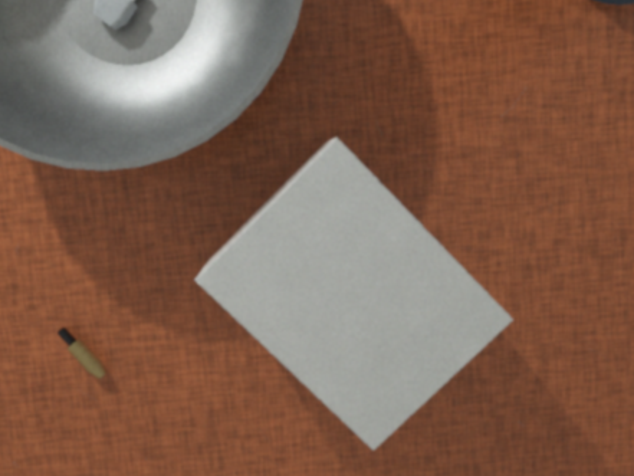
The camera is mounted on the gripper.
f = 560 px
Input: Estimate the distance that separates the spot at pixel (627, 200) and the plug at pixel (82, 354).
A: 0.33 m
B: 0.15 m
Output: A
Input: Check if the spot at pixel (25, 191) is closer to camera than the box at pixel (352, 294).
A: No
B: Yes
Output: A
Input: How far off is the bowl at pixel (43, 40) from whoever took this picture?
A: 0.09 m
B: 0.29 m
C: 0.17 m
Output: B
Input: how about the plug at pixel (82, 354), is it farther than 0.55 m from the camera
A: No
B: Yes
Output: A
